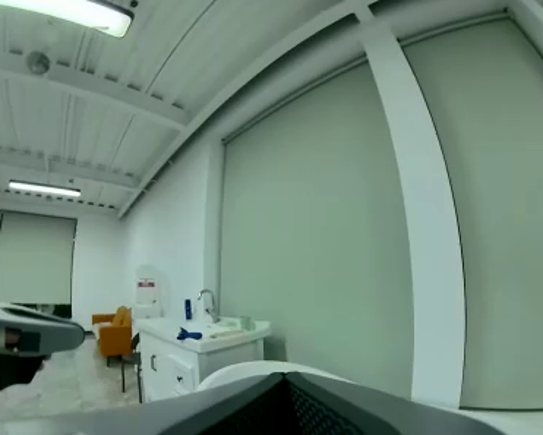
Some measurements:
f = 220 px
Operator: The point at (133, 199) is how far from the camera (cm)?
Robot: 393.9cm from the camera.
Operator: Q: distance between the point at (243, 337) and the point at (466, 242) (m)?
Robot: I'd say 1.165m.
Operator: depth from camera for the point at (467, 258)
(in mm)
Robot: Estimated at 730mm.
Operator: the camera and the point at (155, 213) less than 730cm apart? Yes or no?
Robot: yes
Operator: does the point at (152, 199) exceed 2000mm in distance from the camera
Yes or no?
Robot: yes
